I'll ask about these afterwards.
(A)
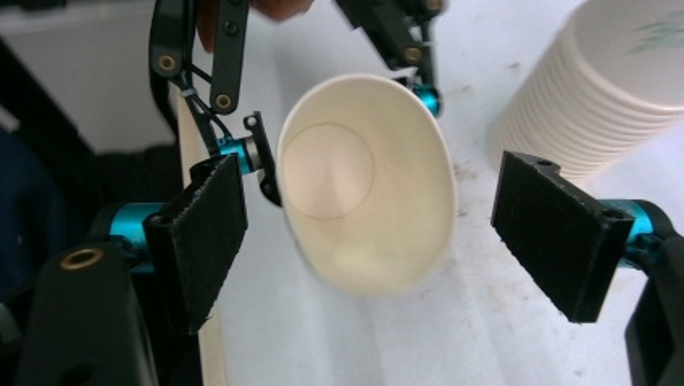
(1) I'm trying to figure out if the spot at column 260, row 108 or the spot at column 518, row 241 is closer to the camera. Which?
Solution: the spot at column 518, row 241
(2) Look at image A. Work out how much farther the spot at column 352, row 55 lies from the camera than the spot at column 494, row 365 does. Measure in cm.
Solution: approximately 9.8 cm
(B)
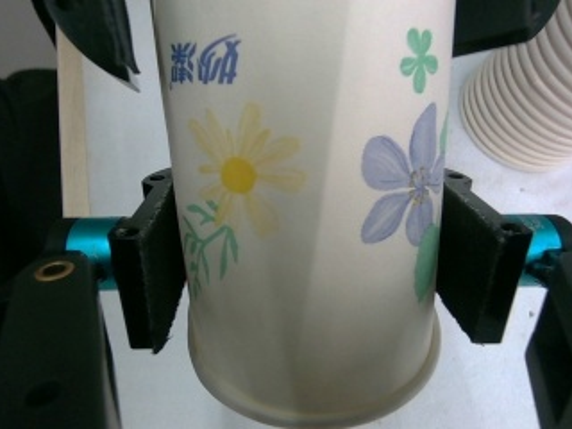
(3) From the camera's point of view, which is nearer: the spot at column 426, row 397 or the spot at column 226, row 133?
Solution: the spot at column 226, row 133
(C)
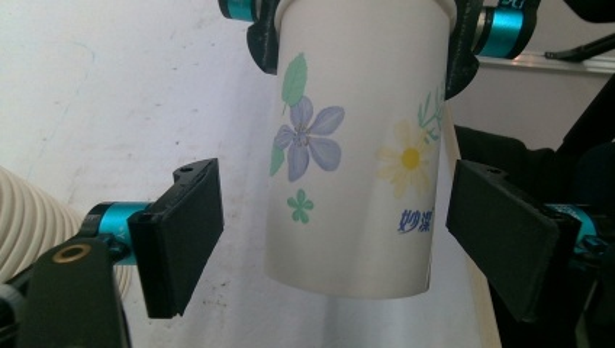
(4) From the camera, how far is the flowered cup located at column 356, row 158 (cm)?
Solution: approximately 7.2 cm
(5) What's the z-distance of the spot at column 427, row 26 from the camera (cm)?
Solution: approximately 9.5 cm
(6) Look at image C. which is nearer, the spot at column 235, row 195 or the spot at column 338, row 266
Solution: the spot at column 338, row 266
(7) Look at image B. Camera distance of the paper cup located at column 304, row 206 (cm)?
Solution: approximately 7.0 cm
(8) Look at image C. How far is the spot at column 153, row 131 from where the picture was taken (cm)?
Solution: approximately 24.3 cm
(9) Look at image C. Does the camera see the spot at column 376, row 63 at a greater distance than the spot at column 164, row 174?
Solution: no
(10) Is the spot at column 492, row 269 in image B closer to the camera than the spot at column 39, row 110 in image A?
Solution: yes
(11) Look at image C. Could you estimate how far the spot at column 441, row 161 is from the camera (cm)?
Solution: approximately 22.3 cm
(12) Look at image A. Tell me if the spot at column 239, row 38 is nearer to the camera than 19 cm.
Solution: yes
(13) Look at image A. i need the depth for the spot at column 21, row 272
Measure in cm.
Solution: approximately 22.0 cm
